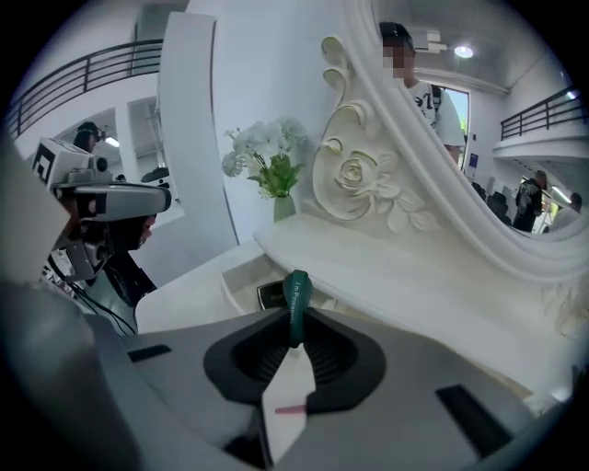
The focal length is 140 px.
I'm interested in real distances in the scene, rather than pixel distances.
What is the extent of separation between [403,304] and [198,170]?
0.851 metres

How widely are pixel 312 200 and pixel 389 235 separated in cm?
15.6

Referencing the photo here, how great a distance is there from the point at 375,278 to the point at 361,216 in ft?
0.332

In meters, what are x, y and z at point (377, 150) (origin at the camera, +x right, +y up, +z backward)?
(0.111, 0.119, -0.154)

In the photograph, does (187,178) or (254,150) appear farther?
(187,178)

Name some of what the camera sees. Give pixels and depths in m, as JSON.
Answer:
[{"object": "open drawer", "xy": [237, 275], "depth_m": 0.212}]

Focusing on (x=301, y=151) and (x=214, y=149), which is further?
(x=214, y=149)

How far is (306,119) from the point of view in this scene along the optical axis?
0.804ft

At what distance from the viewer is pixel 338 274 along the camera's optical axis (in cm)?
15.6

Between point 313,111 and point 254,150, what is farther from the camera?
point 313,111

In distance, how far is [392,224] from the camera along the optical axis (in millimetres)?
183

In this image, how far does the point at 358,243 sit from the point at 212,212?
76.8 centimetres

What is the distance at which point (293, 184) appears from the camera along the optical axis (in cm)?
27.7

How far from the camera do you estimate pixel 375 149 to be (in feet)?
0.511

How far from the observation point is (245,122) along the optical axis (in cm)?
37.7

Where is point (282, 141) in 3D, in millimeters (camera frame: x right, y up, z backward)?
(-20, 139, -175)

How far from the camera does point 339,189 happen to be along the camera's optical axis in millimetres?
217

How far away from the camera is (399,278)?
0.476 ft
